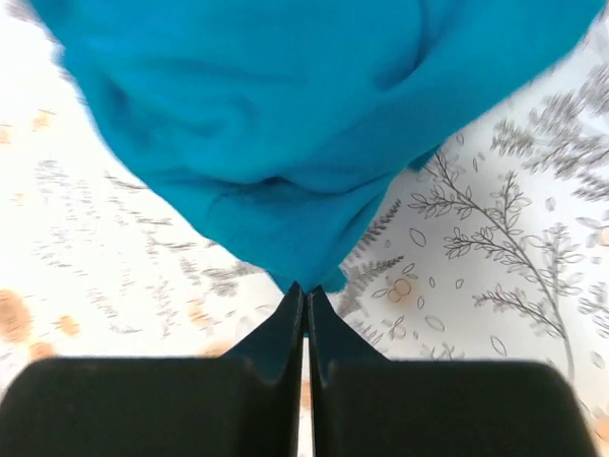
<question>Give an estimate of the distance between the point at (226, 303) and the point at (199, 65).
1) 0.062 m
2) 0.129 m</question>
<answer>2</answer>
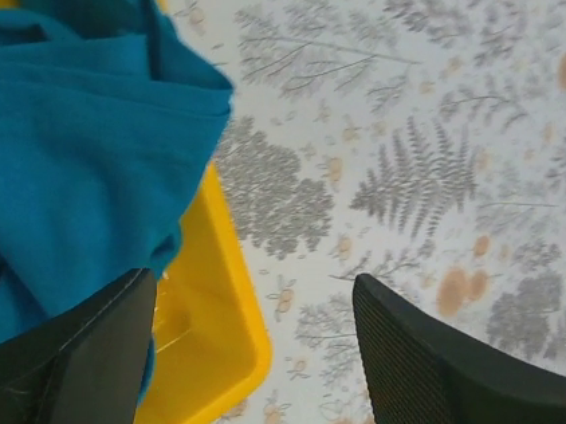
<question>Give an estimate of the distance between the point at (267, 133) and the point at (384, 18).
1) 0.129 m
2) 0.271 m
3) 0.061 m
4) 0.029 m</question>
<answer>1</answer>
